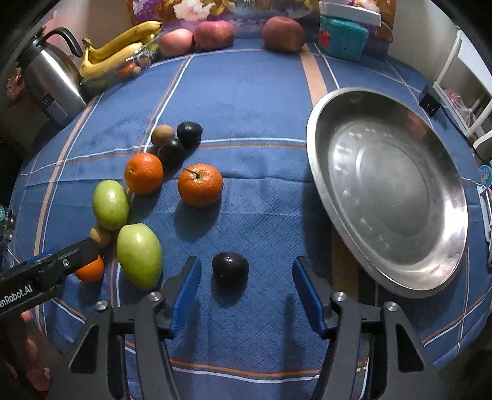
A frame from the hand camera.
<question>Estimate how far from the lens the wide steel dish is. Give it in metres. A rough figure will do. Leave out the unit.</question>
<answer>0.15</answer>
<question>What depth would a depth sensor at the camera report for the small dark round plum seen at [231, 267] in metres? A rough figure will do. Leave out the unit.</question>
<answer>0.13</answer>
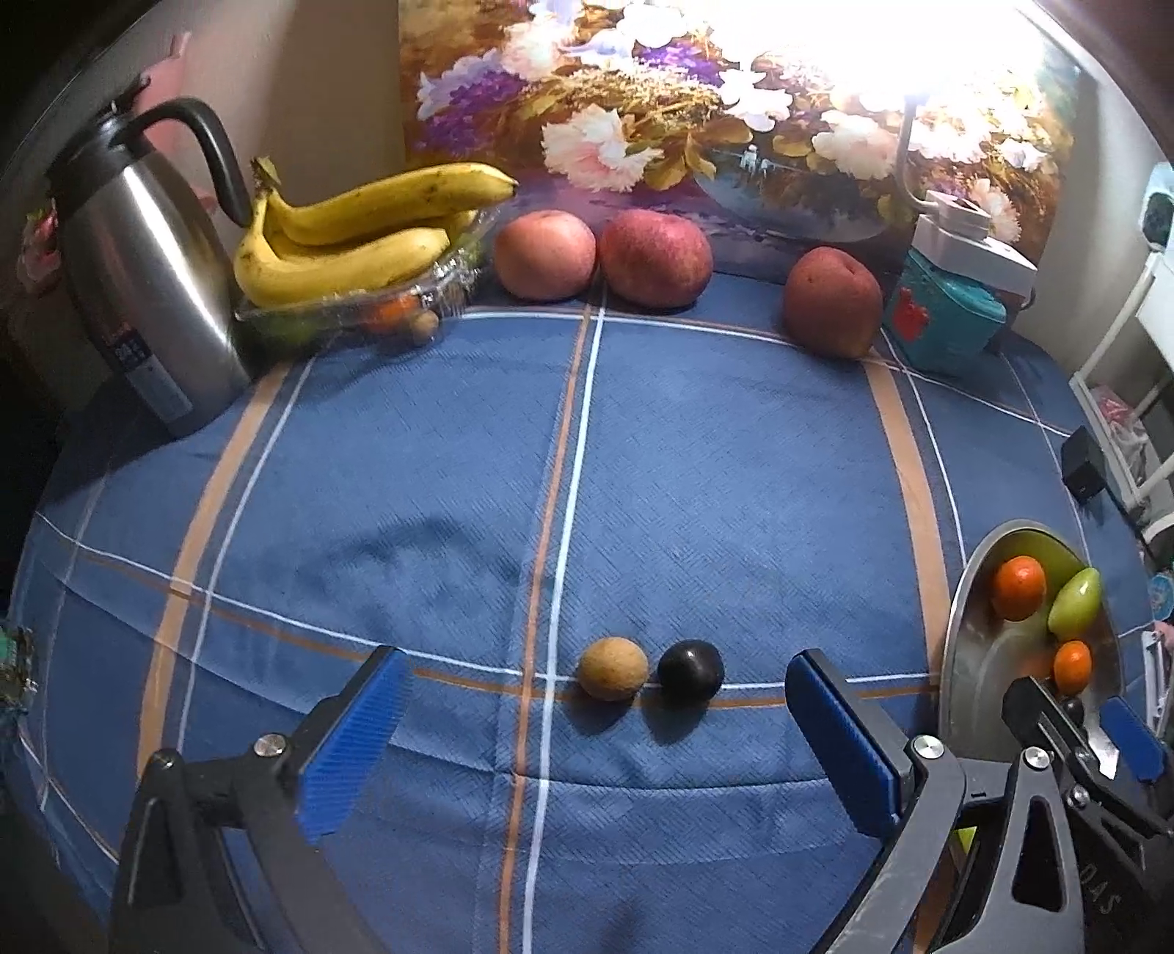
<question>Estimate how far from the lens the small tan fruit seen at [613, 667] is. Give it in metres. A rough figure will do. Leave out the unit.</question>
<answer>0.16</answer>
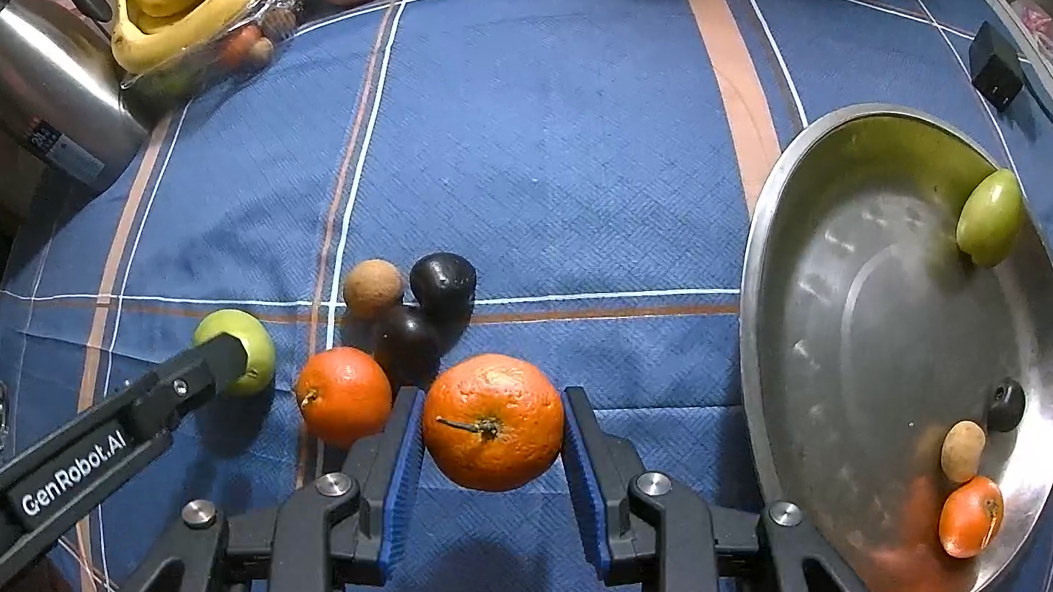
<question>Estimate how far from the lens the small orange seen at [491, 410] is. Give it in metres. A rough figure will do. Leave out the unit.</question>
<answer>0.10</answer>
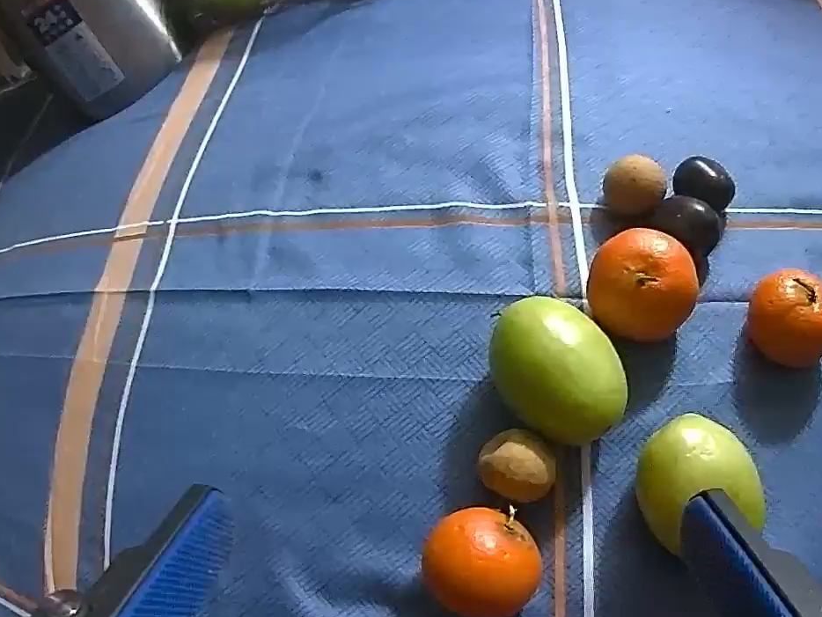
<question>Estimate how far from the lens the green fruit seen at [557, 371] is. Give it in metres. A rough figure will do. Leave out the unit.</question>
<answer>0.16</answer>
